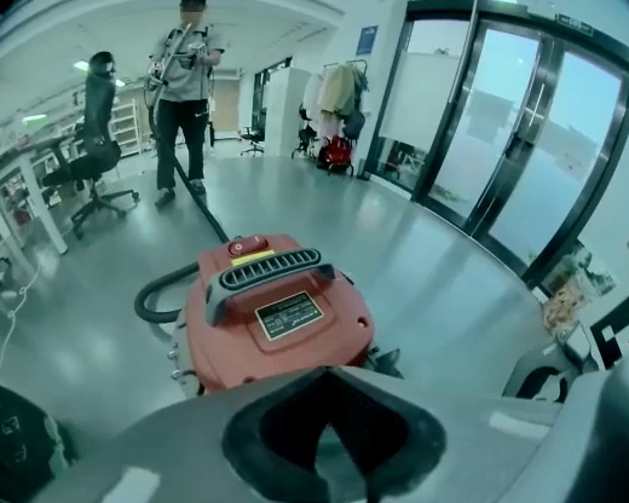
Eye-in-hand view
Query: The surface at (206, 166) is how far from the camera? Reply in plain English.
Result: From where the picture was taken, the surface at (206, 166) is about 81.2 inches away.
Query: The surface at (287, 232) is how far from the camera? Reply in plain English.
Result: From where the picture was taken, the surface at (287, 232) is about 41.5 inches away.
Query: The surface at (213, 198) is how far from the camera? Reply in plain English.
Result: From where the picture was taken, the surface at (213, 198) is about 51.2 inches away.
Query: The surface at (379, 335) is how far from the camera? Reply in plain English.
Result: From where the picture was taken, the surface at (379, 335) is about 23.5 inches away.
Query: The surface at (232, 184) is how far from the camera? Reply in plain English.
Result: From where the picture was taken, the surface at (232, 184) is about 62.4 inches away.
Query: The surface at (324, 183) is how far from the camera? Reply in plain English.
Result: From where the picture was taken, the surface at (324, 183) is about 76.3 inches away.
